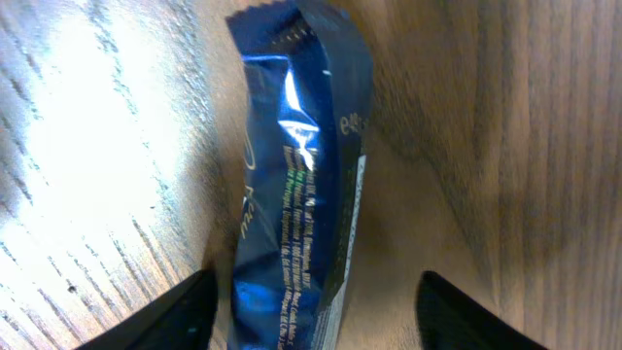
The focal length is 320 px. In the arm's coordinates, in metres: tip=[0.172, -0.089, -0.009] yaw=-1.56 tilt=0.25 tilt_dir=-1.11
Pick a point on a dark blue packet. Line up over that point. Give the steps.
Dark blue packet: at (298, 40)
Spot straight below the gripper: (310, 286)
Error right in the image ≈ -0.005 m
Error up in the image ≈ 0.068 m
Image right, in the arm's axes = (cos(yaw), sin(yaw)) = (cos(-1.56), sin(-1.56)) = (0.011, -1.000)
Image up, in the arm's axes = (-sin(yaw), cos(yaw)) = (1.000, 0.011)
Move = error right * image right + error up * image up = -0.005 * (0.011, -1.000) + 0.068 * (1.000, 0.011) = (0.068, 0.006) m
New position = tip + move = (0.172, -0.089) + (0.068, 0.006) = (0.240, -0.083) m
Distance to move = sqrt(0.068^2 + 0.006^2) = 0.068 m
Lined up already (within 0.02 m)? 0.068 >= 0.02, so no
